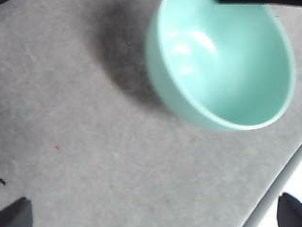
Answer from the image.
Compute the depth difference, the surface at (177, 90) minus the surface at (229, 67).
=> about -3.0 inches
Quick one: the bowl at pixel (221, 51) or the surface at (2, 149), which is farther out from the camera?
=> the bowl at pixel (221, 51)
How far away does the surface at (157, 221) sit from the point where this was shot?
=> about 13.0 inches
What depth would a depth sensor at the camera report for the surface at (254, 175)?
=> about 15.2 inches
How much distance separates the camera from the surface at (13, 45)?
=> about 12.7 inches
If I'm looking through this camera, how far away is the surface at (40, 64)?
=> about 12.9 inches
